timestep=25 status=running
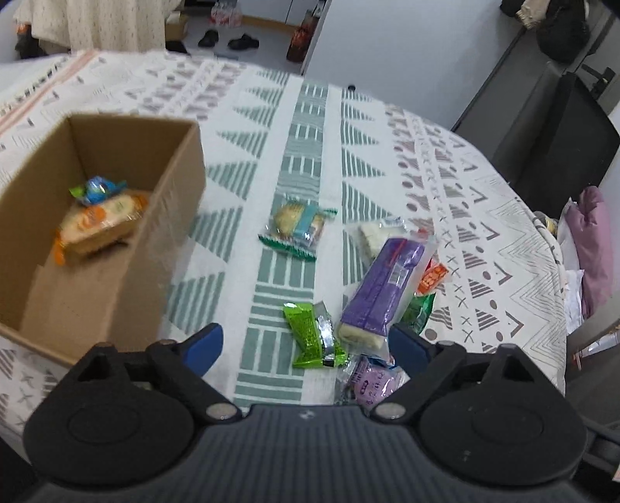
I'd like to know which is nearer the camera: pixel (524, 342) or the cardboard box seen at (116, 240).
The cardboard box seen at (116, 240)

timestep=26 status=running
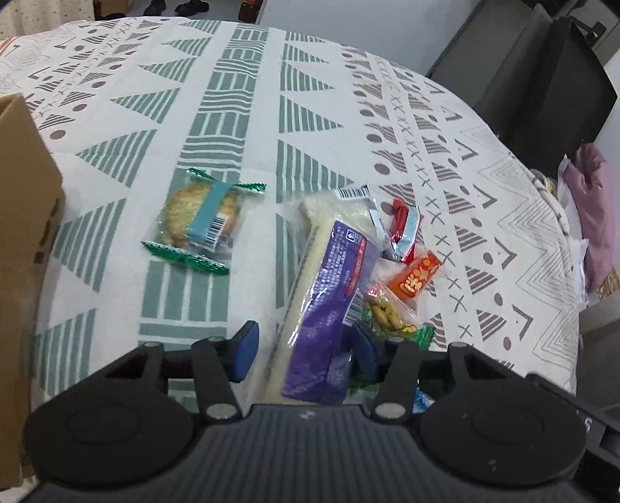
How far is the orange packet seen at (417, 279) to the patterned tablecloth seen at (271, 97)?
9.3 inches

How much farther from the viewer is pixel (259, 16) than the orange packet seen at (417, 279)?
32.3 inches

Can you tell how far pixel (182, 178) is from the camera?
7.9 inches

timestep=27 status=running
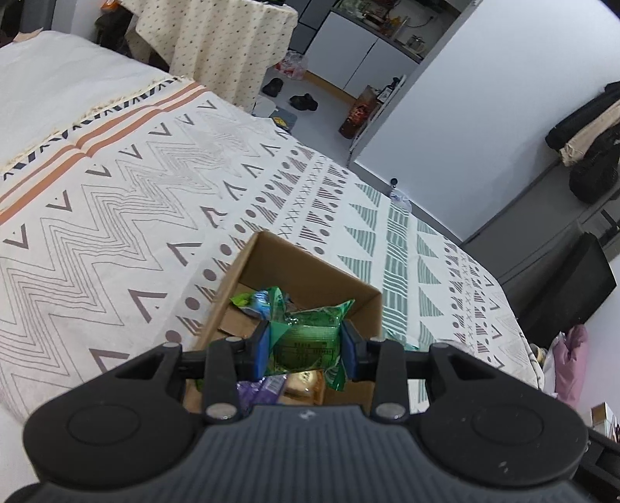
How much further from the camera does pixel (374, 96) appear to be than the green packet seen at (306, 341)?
61.5 inches

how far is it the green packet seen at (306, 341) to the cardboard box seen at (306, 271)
7.0 inches

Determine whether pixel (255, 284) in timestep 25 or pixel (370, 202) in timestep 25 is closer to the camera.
Pixel (255, 284) in timestep 25

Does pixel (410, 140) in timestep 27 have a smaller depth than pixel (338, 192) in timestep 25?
No

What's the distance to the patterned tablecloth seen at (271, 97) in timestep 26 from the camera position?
10.9 inches

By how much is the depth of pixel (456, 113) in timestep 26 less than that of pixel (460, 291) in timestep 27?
8.0 inches

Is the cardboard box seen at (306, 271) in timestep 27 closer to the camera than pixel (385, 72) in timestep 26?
Yes

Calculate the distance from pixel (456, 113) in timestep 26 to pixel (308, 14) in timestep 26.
42.9 inches

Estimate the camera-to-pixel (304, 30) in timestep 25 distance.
54.8 inches

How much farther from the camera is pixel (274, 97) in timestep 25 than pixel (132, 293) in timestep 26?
12.1 inches

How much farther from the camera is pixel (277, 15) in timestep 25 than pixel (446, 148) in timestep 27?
18.9 inches

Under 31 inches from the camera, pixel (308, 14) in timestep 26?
No

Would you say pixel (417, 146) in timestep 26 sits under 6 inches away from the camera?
No

